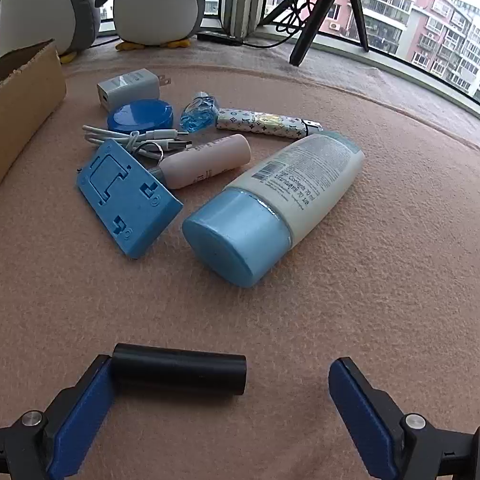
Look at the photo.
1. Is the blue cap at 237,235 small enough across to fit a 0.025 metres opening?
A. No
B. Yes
A. No
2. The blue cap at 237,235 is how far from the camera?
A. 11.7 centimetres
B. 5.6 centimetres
A. 11.7 centimetres
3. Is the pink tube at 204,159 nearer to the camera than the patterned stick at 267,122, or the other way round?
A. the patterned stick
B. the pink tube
B. the pink tube
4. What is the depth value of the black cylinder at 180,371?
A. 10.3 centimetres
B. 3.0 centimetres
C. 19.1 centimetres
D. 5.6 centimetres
A. 10.3 centimetres
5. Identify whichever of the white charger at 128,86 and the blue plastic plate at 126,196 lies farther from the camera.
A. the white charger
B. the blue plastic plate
A. the white charger
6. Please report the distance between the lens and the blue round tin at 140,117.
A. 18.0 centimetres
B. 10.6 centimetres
A. 18.0 centimetres
